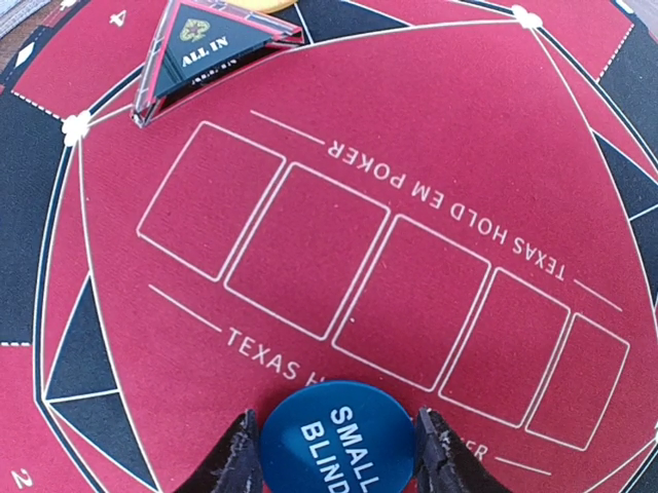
the point at <57, 119> vs the point at <283, 470>, which is further away
Reply in plain English.
=> Given the point at <57, 119> and the point at <283, 470>, the farther one from the lens is the point at <57, 119>.
What distance is there between the point at <316, 64> and the point at <390, 217>? A rough figure will do. Reply in plain English.
=> The straight-line distance between the point at <316, 64> and the point at <390, 217> is 6 centimeters.
Check whether the distance from the camera to the point at <474, 116> is below 20 centimeters. Reply YES or NO.
=> YES
Compare the point at <316, 64> with the point at <149, 420>: which one is closer to the camera? Reply in plain English.
=> Of the two, the point at <316, 64> and the point at <149, 420>, the one nearest the camera is the point at <149, 420>.
What's the distance from my viewpoint to the point at <390, 217>? A rough figure will do. Reply in plain English.
=> The image puts the point at <390, 217> at a depth of 11 centimeters.
